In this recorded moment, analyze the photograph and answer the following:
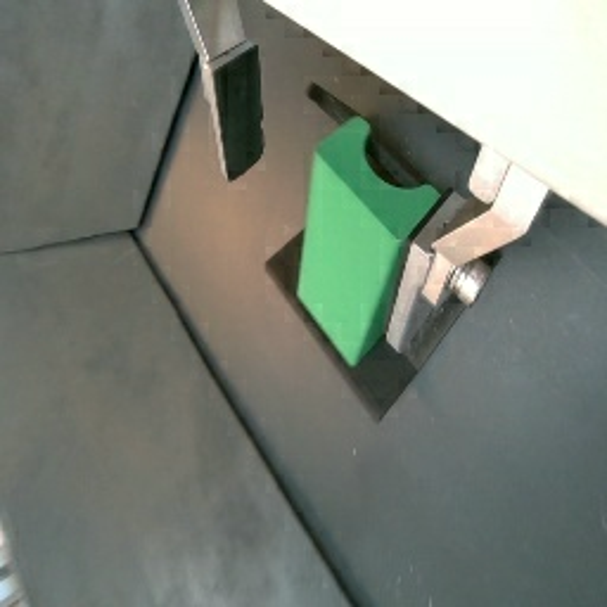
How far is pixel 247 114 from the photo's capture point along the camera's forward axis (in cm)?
15.2

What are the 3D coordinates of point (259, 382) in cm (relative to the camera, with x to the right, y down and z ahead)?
(-3.4, 5.5, 34.5)

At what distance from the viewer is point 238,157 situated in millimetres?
156

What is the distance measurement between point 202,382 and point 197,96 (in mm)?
209

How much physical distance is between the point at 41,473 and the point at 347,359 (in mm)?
297

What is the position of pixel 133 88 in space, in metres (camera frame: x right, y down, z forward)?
(-0.157, -0.155, 0.354)

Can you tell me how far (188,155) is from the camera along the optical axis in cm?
37.0

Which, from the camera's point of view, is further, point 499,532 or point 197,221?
point 197,221

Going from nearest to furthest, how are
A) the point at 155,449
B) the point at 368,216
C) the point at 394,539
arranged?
1. the point at 368,216
2. the point at 394,539
3. the point at 155,449

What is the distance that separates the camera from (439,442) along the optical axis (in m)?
0.259

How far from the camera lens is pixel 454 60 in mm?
68

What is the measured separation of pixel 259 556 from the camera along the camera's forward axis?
31.0 centimetres

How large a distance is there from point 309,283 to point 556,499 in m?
0.182

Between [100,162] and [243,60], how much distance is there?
30.5cm

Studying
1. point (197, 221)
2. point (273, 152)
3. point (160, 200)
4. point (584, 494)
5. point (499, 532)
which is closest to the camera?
point (584, 494)

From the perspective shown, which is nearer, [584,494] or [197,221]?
[584,494]

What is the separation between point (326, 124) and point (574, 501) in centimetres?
24.9

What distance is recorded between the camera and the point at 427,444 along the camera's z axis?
264 mm

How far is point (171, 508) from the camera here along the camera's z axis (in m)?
0.324

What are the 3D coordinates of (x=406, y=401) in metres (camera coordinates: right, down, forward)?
(0.080, 0.054, 0.270)

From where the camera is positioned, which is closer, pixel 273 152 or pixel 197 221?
pixel 273 152

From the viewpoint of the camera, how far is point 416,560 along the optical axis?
27.5 cm

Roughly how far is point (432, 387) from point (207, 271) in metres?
0.225
